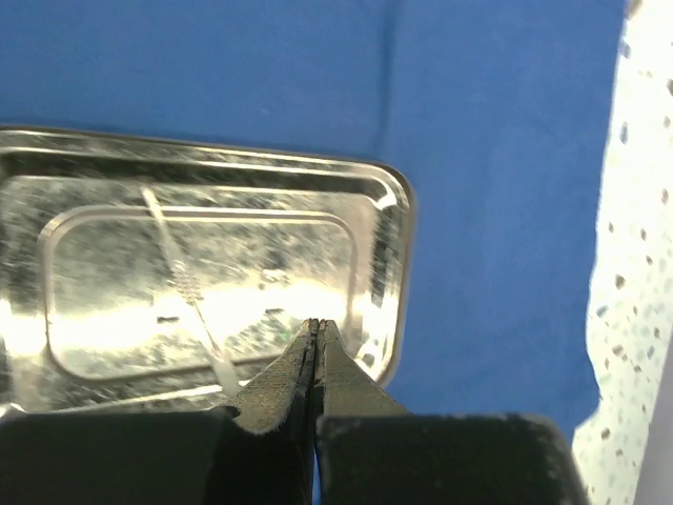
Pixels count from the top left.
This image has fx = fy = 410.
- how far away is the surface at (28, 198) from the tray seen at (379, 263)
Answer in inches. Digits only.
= 8
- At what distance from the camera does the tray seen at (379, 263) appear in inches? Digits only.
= 11
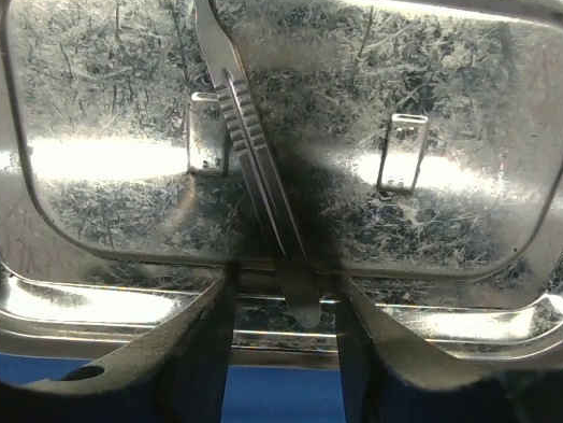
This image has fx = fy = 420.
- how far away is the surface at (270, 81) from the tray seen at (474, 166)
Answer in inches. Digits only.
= 3
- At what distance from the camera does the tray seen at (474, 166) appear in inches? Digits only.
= 5
